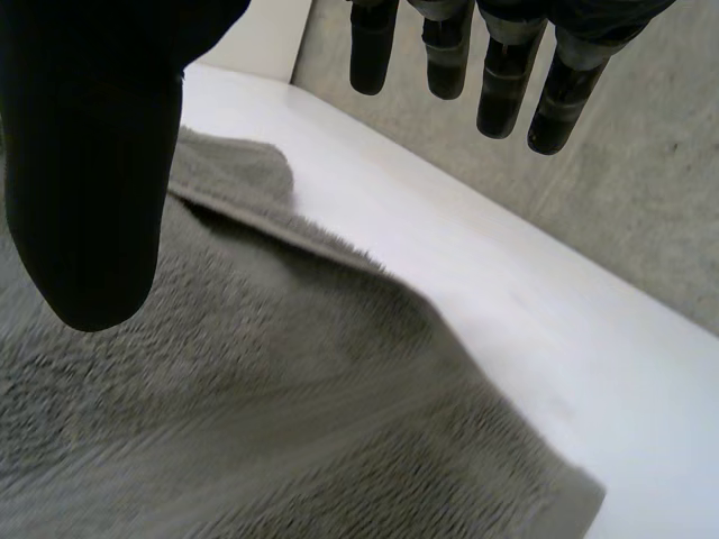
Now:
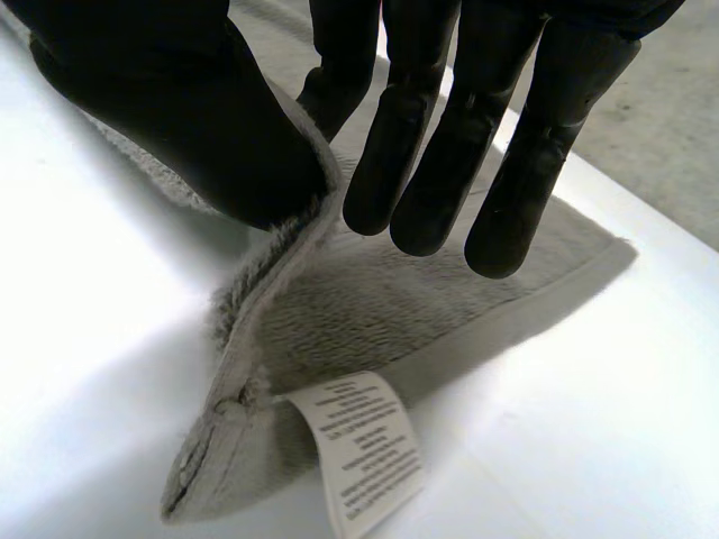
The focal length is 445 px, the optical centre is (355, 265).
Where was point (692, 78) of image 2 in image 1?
out of view
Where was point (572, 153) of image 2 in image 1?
[671, 311]
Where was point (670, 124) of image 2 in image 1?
out of view
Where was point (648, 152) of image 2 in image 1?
out of view
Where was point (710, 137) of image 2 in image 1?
out of view
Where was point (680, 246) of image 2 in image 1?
out of view
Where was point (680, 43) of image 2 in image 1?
out of view
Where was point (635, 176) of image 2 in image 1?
out of view
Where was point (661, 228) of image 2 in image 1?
out of view
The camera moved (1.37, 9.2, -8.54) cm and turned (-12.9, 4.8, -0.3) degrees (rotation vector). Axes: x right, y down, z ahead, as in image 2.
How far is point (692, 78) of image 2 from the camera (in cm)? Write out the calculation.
In image 1: out of view, so can't triangulate
Depth ≈ 50.6 cm
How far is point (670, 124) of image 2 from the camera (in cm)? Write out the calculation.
In image 1: out of view, so can't triangulate
Depth ≈ 52.9 cm
